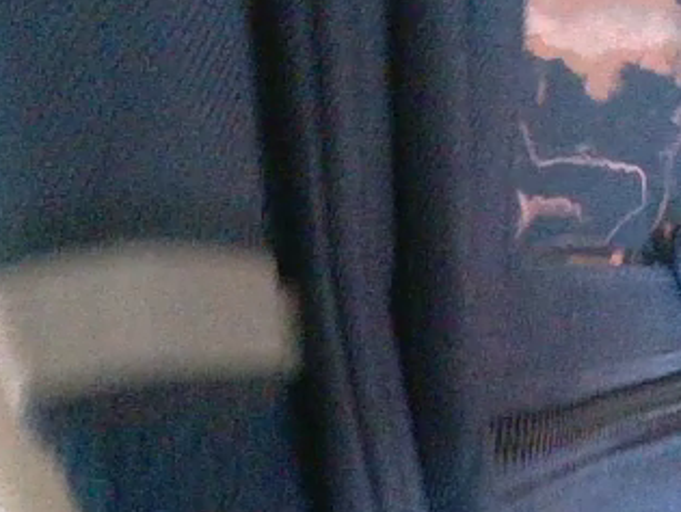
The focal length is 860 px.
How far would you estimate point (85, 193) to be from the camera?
0.259 feet

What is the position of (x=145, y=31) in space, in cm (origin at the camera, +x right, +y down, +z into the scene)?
(-1.7, -2.0, 8.3)

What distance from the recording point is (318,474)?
0.285ft

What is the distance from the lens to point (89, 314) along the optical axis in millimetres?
77

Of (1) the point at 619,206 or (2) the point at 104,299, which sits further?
(1) the point at 619,206

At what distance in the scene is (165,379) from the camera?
0.077 m

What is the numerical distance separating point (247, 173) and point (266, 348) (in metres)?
0.018

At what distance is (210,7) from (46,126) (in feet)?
0.065

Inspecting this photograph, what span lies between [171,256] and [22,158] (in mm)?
15

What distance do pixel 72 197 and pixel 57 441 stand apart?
0.071 ft

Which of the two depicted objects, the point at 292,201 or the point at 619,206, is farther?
the point at 619,206

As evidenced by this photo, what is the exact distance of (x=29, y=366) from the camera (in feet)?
0.252

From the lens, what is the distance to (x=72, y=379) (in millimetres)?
76

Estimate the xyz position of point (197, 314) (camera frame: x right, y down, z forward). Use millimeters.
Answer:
(-13, 5, 80)

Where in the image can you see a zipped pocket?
[608, 439]

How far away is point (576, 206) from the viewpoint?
0.158 meters

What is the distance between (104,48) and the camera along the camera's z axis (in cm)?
8.1
